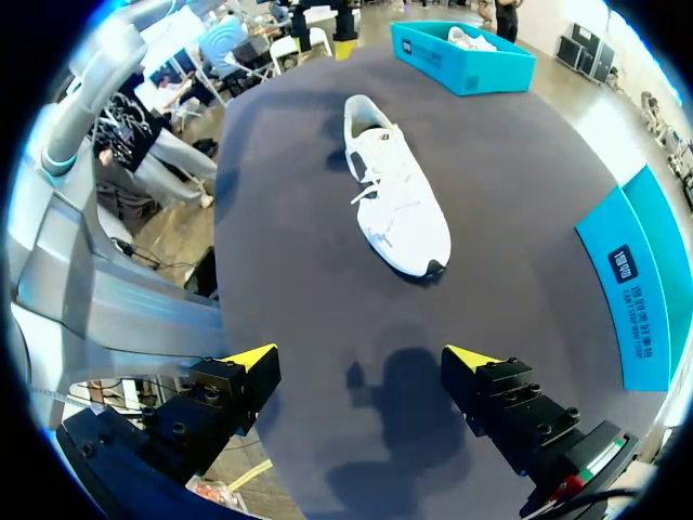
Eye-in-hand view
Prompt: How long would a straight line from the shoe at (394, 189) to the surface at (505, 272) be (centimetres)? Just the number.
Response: 19.7

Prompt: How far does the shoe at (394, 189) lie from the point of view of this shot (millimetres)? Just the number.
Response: 270

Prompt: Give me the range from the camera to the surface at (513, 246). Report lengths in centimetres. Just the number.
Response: 29.1

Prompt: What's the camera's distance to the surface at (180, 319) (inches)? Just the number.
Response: 19.0

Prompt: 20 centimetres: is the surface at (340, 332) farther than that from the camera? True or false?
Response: True.

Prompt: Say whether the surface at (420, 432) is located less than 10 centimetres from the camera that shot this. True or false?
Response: False.

